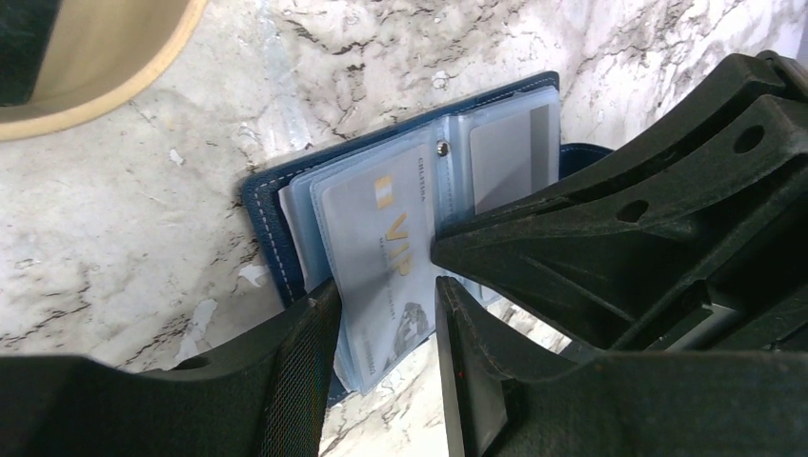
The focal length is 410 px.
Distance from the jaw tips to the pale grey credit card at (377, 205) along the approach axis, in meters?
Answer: ~0.023 meters
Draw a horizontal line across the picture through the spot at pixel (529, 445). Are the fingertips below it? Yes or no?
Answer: no
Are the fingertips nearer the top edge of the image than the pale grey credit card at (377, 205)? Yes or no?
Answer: no
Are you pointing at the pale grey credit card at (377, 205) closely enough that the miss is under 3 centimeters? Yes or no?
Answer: yes
